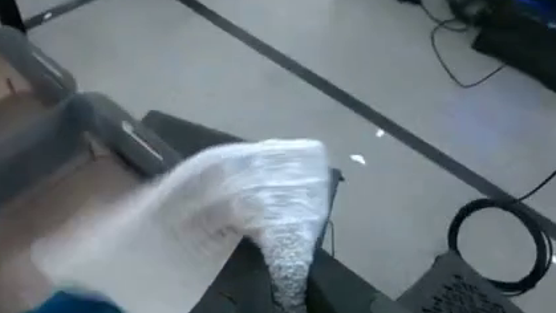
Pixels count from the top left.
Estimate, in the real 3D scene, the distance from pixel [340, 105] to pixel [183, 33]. 77 cm
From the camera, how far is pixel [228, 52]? 188 cm
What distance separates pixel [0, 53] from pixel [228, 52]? 149 cm
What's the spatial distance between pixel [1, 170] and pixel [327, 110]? 146 cm
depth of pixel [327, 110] 174 cm
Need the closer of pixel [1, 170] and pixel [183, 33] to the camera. pixel [1, 170]
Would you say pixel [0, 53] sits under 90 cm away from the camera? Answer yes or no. yes
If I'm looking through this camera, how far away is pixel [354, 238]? 138 cm
